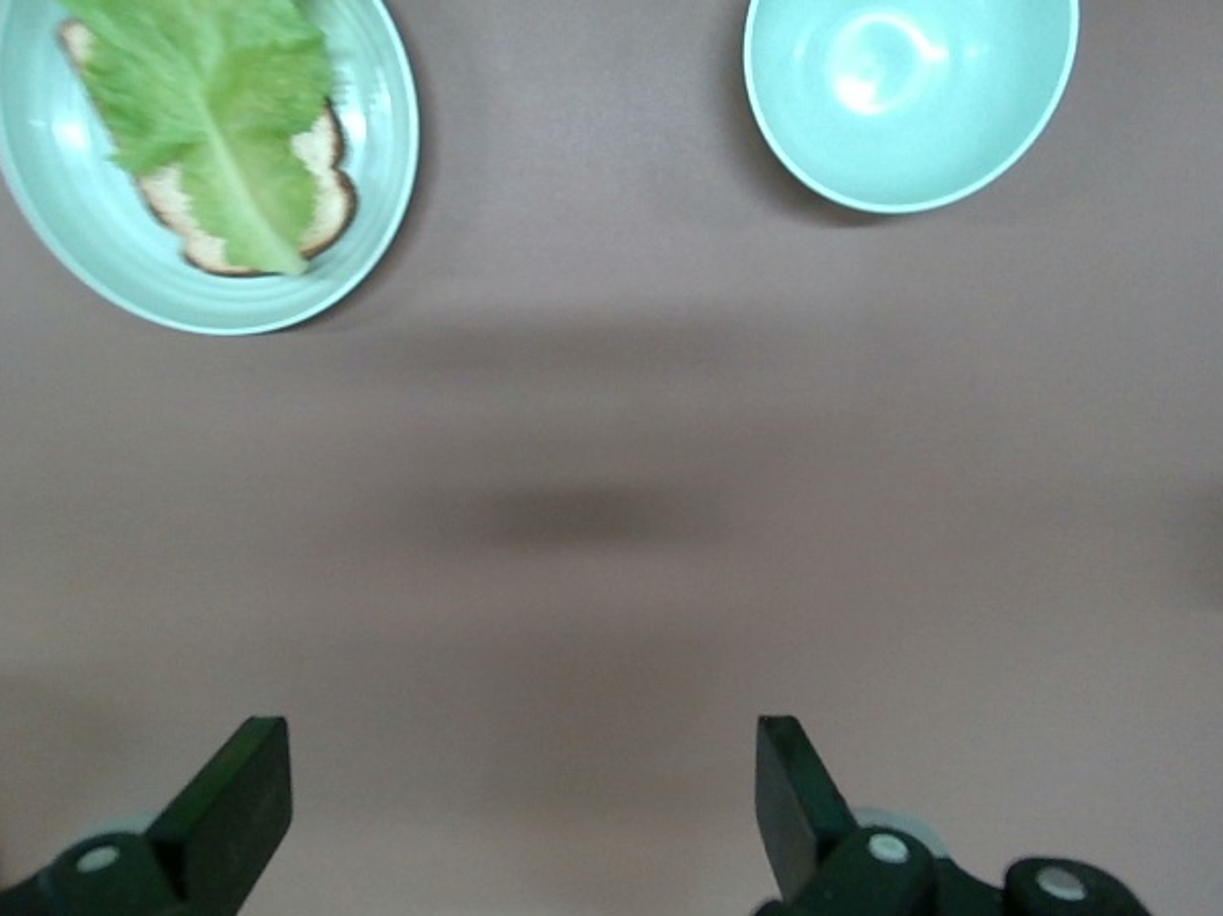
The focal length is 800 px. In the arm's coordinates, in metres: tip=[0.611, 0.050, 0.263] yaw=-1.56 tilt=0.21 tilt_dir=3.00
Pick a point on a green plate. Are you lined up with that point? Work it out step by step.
Green plate: pixel (80, 201)
Going straight down, the gripper lands at: (570, 405)
Offset right in the image ~ -0.238 m
Offset up in the image ~ 0.109 m
Image right, in the arm's axes = (cos(yaw), sin(yaw)) = (cos(-1.56), sin(-1.56)) = (0.011, -1.000)
Image up, in the arm's axes = (-sin(yaw), cos(yaw)) = (1.000, 0.011)
Move = offset right * image right + offset up * image up = -0.238 * (0.011, -1.000) + 0.109 * (1.000, 0.011) = (0.106, 0.239) m
Goal = tip + move = (0.611, 0.050) + (0.106, 0.239) = (0.717, 0.289) m
Distance to move = sqrt(0.106**2 + 0.239**2) = 0.261 m
Lined up (within 0.02 m)? 0.261 >= 0.02, so no
